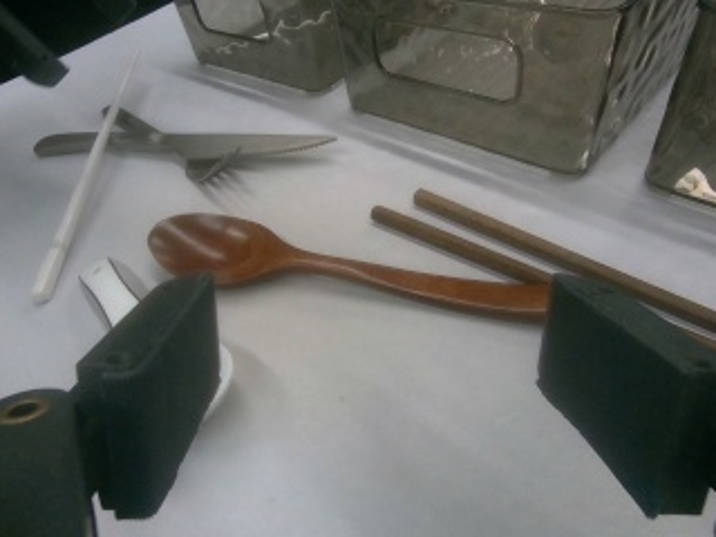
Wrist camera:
the white ceramic spoon near <115, 283> camera depth (millimetres): 235
the wooden spoon near <231, 249> depth from viewpoint (millimetres): 216
pixel <567, 493> camera distance (millimetres): 145
camera-to-pixel <636, 345> distance (millimetres): 74
distance from camera to pixel <598, 222> (millimetres): 214
farthest of pixel <701, 168> and pixel <99, 289>: pixel <99, 289>
